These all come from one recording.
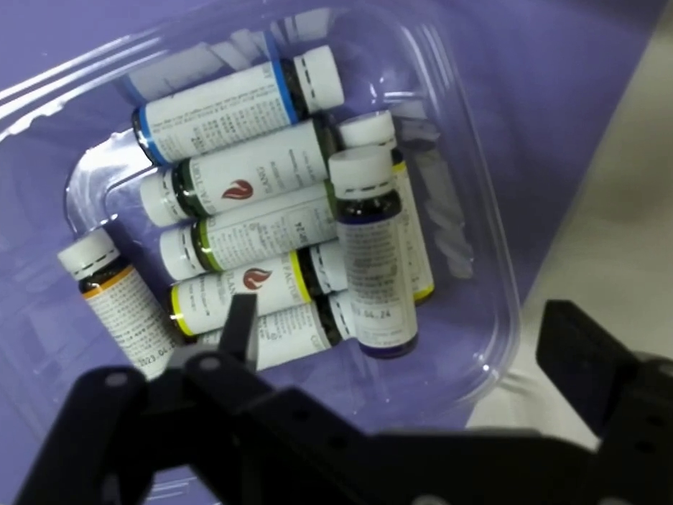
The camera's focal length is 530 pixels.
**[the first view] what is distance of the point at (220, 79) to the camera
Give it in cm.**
19.2 centimetres or so.

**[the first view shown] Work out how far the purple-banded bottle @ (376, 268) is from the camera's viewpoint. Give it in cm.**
19.0 centimetres, roughly.

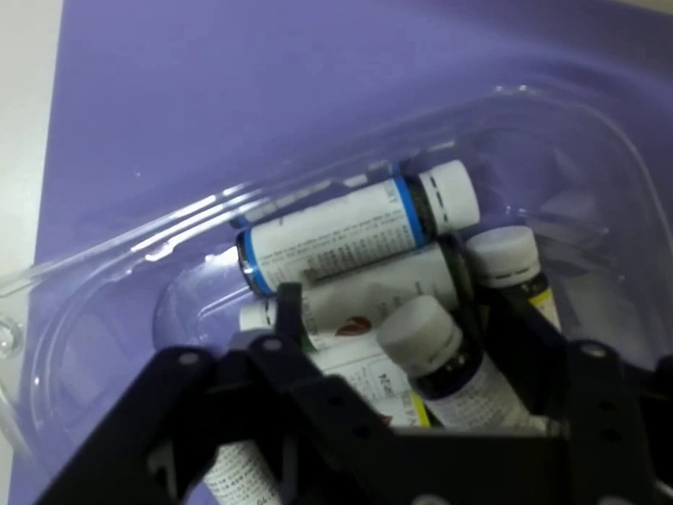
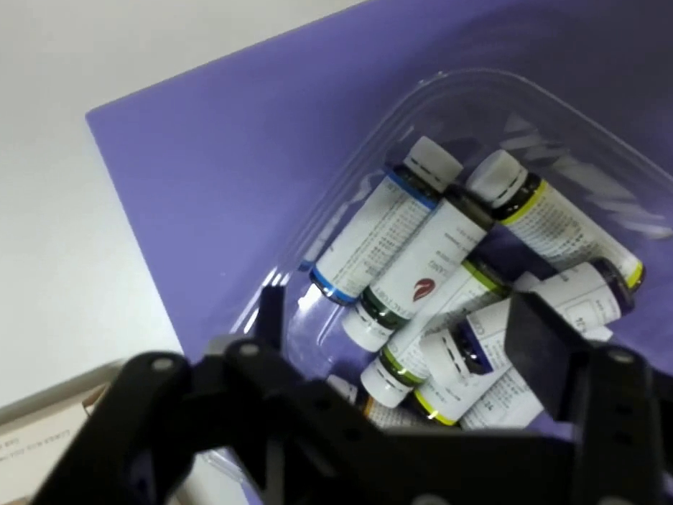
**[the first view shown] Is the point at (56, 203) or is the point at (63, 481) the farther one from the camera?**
Farther: the point at (56, 203)

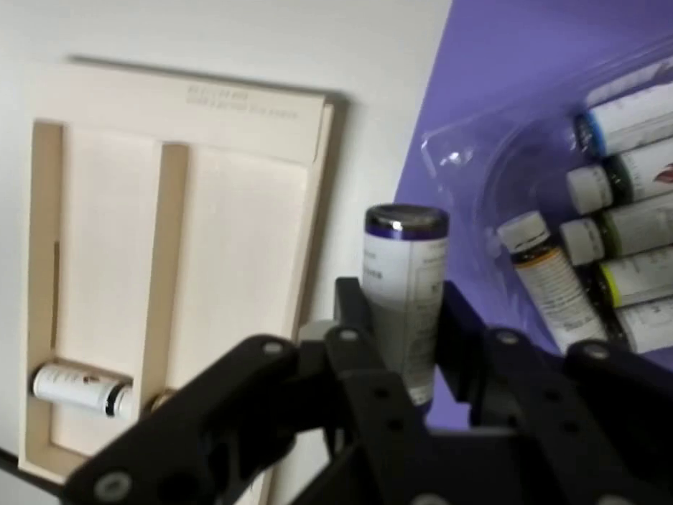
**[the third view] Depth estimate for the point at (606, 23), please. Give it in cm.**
That's 22.1 centimetres.

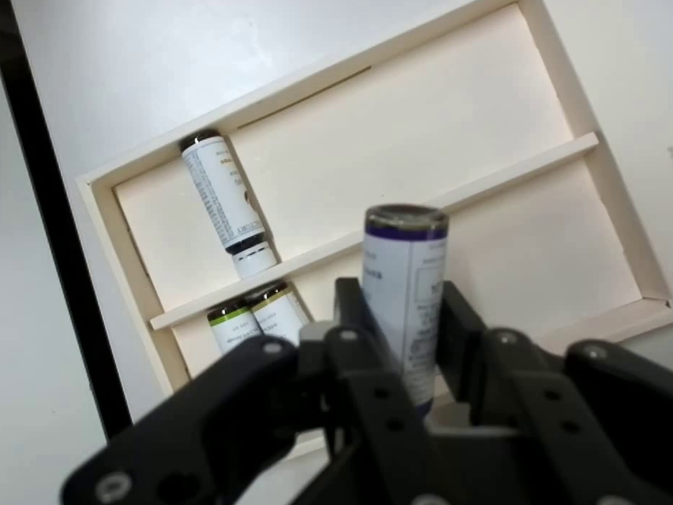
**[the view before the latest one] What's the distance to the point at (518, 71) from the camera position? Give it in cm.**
About 27.1 centimetres.

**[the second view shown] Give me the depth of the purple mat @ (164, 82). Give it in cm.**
About 18.1 centimetres.

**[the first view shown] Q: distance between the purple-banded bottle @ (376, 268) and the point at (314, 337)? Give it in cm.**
Approximately 5.1 centimetres.

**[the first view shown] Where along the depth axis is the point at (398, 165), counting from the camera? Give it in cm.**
The depth is 20.5 centimetres.

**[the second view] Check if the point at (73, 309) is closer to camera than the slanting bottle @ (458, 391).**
no

